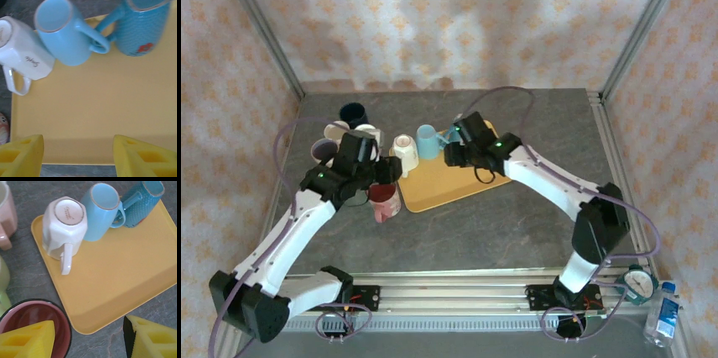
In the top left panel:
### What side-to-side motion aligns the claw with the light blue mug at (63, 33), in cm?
Left 2.0 cm

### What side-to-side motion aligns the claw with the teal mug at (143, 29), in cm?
Right 8.7 cm

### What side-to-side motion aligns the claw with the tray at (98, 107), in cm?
Right 3.7 cm

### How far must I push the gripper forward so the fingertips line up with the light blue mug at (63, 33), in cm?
~13.9 cm

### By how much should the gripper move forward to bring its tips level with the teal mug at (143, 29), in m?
~0.137 m

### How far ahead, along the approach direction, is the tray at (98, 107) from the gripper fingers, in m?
~0.150 m

